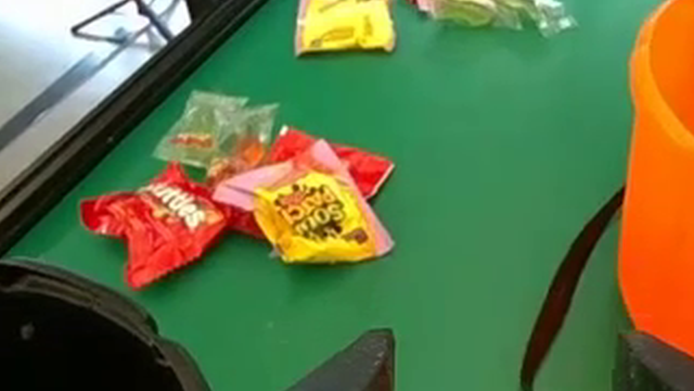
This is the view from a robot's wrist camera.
If the image were rotated 90 degrees counterclockwise, would the yellow packet at (311, 218) be above or below the red packet at (165, 218)? -> Above
For someone behind the camera facing the same way, is the red packet at (165, 218) on their left-hand side? -> Yes
